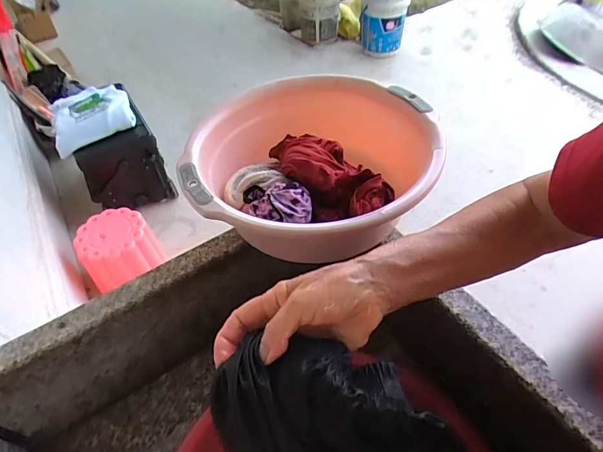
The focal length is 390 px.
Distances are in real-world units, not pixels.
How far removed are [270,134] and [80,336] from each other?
1.278 ft

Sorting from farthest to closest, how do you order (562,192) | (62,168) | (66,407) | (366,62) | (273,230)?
(366,62)
(62,168)
(66,407)
(273,230)
(562,192)

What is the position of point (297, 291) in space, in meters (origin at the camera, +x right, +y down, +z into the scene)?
(-0.003, 0.049, 0.292)

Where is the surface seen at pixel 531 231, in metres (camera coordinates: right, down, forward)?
(0.200, 0.005, 0.339)

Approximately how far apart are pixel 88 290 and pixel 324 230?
1.241 m

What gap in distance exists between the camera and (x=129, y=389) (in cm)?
62.2

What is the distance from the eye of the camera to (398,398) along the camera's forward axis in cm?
28.5

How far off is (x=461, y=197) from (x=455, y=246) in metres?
1.551

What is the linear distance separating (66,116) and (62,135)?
93 millimetres

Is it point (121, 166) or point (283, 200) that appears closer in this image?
point (283, 200)

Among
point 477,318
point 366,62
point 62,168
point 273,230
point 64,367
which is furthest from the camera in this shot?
point 366,62

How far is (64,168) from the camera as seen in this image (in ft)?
5.995

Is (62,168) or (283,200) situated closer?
(283,200)

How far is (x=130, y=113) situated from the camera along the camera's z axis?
4.676 ft

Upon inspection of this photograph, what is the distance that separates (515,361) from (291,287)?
0.902ft

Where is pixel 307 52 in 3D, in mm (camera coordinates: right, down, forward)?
(40, -1134, 2548)

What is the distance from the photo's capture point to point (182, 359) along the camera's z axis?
0.656 m

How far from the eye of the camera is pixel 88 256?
4.110 ft

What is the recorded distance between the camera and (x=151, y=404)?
61.3 cm

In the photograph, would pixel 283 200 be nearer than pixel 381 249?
No

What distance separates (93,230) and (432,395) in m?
1.194

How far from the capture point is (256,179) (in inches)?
19.71

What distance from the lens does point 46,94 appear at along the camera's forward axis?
1.844 meters
